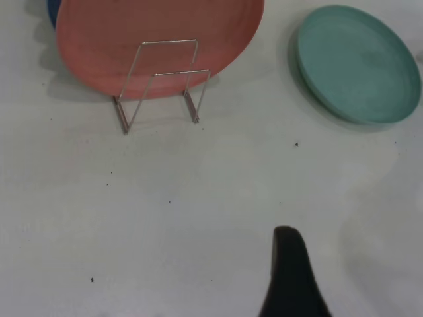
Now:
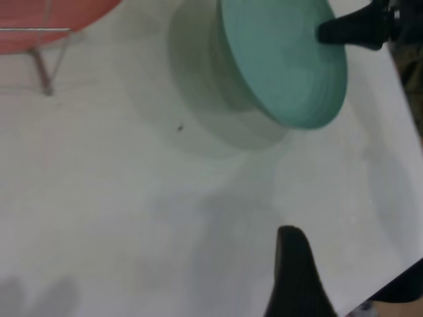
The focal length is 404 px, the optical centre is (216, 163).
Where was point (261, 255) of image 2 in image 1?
[378, 255]
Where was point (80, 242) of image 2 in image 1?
[219, 228]
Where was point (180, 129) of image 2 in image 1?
[296, 145]
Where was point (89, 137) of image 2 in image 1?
[224, 152]
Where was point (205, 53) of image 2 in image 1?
[315, 83]
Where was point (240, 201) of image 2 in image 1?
[354, 206]
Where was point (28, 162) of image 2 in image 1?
[183, 169]
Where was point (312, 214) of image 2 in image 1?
out of view
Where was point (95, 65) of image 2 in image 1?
[227, 99]
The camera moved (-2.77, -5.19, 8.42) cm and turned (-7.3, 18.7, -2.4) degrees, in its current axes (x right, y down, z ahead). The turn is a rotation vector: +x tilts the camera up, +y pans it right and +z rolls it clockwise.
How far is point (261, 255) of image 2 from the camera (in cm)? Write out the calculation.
Match in image 1: (378, 255)
Lens distortion: small
Without the rotation = (378, 255) rotated by (7.3, -18.7, 2.4) degrees = (234, 201)
Shift in y = 201 - 255 = -54 px
Pixels from centre = 201 - 163 = 38 px
Depth = (focal length * move down - pixels from centre * move ahead) / shift = (404 * (-5.19) - 38 * 8.42) / (-54) = (-2096.76 - 319.96) / (-54) = -2416.72 / (-54) = 44.8 cm
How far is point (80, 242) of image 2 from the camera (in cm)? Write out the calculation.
Match in image 1: (219, 228)
Lens distortion: small
Without the rotation = (219, 228) rotated by (7.3, -18.7, 2.4) degrees = (81, 175)
Shift in y = 175 - 242 = -67 px
Pixels from centre = 175 - 163 = 12 px
Depth = (focal length * move down - pixels from centre * move ahead) / shift = (404 * (-5.19) - 12 * 8.42) / (-67) = (-2096.76 - 101.04) / (-67) = -2197.8 / (-67) = 32.8 cm
